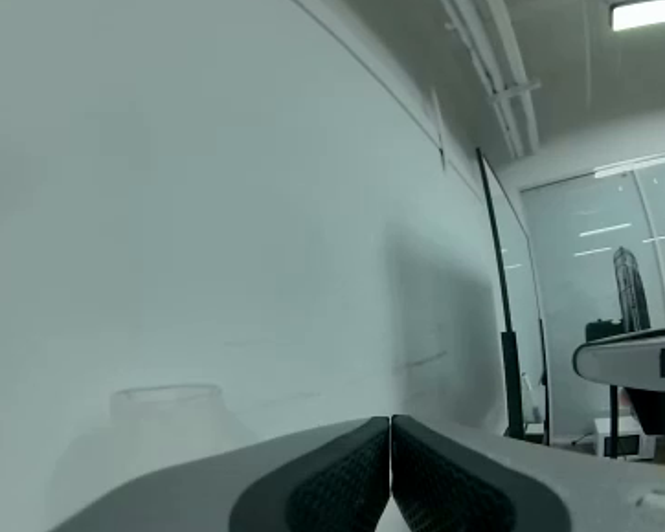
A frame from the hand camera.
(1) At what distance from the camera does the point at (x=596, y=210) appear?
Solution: approx. 1.72 metres
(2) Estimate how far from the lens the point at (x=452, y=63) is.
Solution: approx. 2.02 metres
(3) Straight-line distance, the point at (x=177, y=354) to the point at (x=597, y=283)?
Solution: approx. 2.74 metres
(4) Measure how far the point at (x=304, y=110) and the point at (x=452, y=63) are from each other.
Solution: approx. 2.28 metres
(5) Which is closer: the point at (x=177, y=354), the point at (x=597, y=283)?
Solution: the point at (x=177, y=354)
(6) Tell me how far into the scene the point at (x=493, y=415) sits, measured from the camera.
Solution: approx. 1.30 metres
